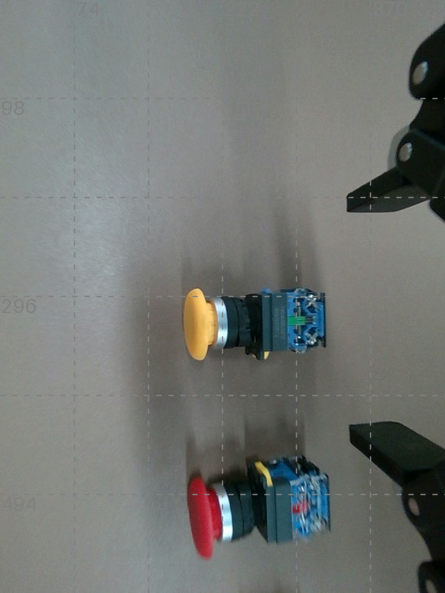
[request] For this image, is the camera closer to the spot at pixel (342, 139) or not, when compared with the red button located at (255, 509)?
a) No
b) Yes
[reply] a)
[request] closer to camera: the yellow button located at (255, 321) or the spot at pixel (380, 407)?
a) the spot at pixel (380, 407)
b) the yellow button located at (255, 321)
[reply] b)
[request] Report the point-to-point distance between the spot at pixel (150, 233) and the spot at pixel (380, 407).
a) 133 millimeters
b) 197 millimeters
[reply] b)
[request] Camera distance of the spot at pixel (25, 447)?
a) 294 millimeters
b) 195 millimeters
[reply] b)
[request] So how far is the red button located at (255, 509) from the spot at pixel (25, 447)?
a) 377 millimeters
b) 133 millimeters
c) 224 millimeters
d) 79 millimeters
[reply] b)
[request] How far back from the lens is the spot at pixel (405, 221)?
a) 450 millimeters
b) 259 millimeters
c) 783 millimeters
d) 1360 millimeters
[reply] b)
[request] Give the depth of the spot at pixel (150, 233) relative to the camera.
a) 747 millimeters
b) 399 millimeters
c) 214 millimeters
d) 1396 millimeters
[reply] c)
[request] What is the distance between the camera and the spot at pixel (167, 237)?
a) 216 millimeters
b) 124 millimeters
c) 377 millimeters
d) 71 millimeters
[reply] a)
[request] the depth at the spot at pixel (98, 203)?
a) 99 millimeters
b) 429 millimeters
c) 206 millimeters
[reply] c)
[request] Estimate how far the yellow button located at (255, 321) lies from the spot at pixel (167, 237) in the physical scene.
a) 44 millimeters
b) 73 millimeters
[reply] b)
